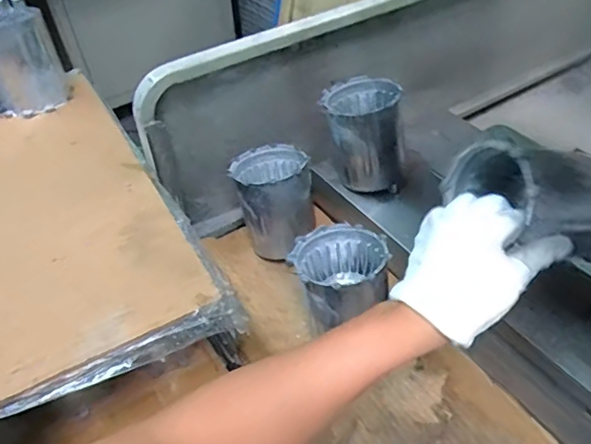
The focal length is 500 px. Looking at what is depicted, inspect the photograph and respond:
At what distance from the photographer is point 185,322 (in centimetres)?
44.2

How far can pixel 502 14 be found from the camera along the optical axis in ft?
2.631

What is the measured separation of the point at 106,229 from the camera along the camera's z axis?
0.540 meters

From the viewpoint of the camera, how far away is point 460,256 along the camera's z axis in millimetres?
360

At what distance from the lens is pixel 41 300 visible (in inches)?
18.73

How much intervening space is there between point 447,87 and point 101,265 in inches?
25.25

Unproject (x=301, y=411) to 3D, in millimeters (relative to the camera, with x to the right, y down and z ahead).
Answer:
(4, 131, 345)

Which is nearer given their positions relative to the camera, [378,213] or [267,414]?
[267,414]

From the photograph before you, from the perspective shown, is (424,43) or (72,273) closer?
(72,273)

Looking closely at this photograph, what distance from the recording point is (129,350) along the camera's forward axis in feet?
1.390

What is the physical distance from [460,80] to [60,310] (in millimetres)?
717

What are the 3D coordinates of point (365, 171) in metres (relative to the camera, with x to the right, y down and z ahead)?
(0.086, -0.062, 0.617)

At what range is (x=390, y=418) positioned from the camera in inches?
19.62

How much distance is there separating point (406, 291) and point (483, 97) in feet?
2.155

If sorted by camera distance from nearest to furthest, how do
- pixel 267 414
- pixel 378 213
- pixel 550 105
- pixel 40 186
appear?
pixel 267 414, pixel 40 186, pixel 378 213, pixel 550 105

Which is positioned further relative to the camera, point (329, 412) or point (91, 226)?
point (91, 226)

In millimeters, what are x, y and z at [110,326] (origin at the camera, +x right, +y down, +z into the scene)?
(-161, 91, 439)

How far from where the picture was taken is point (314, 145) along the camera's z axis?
0.788m

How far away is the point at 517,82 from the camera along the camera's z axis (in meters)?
0.947

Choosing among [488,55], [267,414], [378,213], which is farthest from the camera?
[488,55]

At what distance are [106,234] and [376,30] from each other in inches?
17.65

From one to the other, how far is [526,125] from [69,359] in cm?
86.7

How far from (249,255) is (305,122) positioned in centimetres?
22.1
